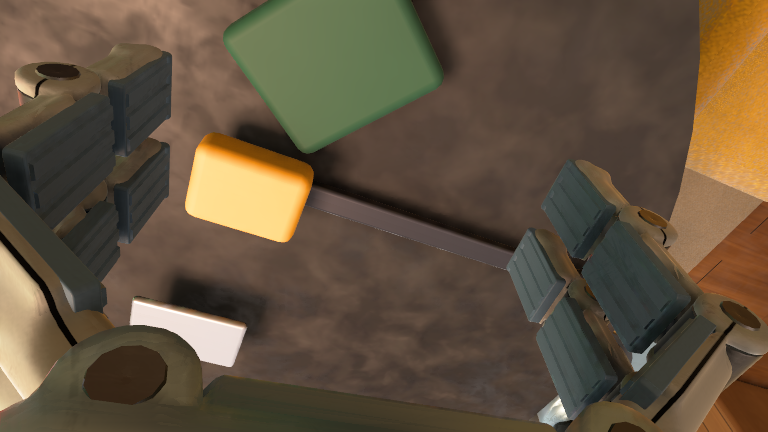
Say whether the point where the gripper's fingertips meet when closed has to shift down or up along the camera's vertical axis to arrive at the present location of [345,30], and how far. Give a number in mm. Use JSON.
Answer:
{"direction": "up", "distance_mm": 114}

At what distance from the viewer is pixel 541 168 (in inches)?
16.23

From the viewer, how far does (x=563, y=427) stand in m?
0.687

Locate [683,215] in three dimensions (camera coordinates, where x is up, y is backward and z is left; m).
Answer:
(0.002, -1.416, -0.927)

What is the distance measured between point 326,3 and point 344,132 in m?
0.093

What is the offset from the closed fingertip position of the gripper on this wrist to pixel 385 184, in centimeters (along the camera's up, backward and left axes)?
(1.6, -27.0, -0.7)

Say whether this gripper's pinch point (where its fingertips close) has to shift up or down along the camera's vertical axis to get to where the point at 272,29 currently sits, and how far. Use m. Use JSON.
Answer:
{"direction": "up", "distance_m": 0.114}

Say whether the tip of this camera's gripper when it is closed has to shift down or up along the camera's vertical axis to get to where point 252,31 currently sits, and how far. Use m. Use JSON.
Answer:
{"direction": "up", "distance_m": 0.113}

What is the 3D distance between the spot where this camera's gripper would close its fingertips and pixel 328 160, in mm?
261

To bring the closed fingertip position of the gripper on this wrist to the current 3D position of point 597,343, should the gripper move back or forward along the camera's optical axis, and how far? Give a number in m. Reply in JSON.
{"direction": "back", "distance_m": 0.029}

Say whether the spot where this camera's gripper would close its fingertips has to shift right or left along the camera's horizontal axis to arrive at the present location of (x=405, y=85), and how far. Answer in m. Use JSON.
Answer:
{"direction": "right", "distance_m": 0.022}

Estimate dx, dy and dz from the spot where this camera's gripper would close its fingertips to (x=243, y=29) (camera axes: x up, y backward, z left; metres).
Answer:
(0.114, -0.164, 0.090)

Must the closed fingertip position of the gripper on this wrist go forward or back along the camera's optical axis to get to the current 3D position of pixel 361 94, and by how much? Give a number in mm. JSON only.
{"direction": "forward", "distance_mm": 191}

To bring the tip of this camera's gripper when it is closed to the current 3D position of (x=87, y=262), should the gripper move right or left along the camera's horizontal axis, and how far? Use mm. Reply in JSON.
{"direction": "left", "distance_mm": 62}

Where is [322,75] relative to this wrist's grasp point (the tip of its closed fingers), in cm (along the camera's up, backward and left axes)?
(8.8, -18.2, 3.8)

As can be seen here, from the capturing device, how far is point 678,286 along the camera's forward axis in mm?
98

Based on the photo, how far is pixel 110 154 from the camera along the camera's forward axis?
0.337ft

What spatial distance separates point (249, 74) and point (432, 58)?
0.434ft

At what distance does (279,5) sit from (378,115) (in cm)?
10.2

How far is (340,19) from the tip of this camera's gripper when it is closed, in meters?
0.202
